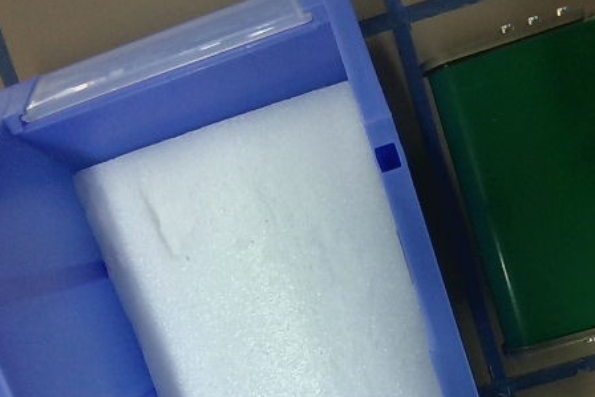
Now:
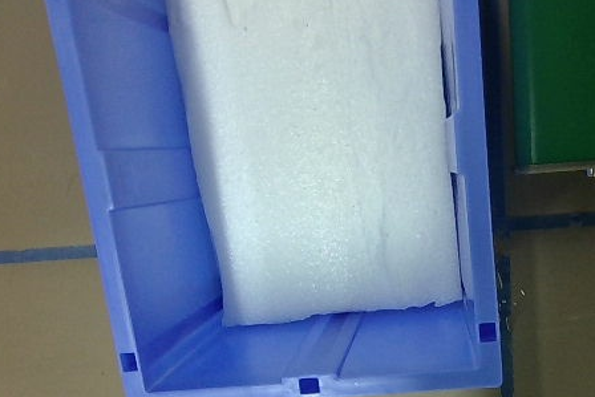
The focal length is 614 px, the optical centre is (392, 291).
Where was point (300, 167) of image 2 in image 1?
[276, 386]
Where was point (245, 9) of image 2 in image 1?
[183, 238]
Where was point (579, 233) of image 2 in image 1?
[589, 379]
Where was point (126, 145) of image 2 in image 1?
out of view
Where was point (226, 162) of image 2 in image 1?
out of view
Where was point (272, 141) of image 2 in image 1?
[241, 365]
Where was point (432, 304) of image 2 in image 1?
out of view
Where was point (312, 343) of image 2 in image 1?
out of view
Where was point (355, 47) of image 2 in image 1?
[307, 252]
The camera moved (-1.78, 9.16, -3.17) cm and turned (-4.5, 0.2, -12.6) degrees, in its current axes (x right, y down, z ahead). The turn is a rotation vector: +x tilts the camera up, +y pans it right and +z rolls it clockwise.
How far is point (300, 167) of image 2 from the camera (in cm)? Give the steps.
In image 1: (276, 386)
Lens distortion: small
Without the rotation = (276, 386) rotated by (4.5, -0.2, 12.6) degrees = (262, 310)
Shift in y = 310 - 167 = 143 px
Pixels from centre = 310 - 291 = 19 px
Depth = (focal length * move down - pixels from centre * move ahead) / shift = (614 * 9.16 - 19 * (-3.17)) / 143 = (5624.24 - (-60.23)) / 143 = 5684.47 / 143 = 39.8 cm
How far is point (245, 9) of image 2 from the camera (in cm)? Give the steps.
In image 1: (183, 238)
Lens distortion: small
Without the rotation = (183, 238) rotated by (4.5, -0.2, 12.6) degrees = (200, 144)
Shift in y = 144 - 9 = 135 px
Pixels from centre = 144 - 291 = -147 px
Depth = (focal length * move down - pixels from centre * move ahead) / shift = (614 * 9.16 - (-147) * (-3.17)) / 135 = (5624.24 - 465.99) / 135 = 5158.25 / 135 = 38.2 cm
